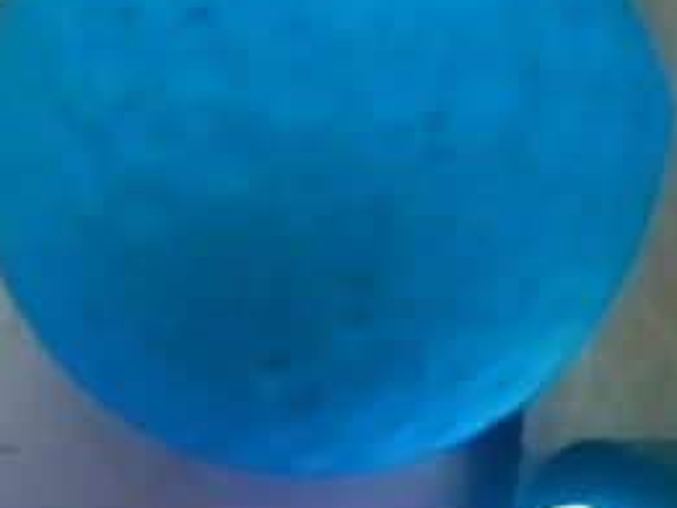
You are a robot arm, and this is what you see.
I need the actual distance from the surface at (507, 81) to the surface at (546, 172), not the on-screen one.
Just about 0.2 inches.
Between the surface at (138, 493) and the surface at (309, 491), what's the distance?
~0.6 inches
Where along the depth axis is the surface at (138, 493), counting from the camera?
Estimated at 2.7 inches.
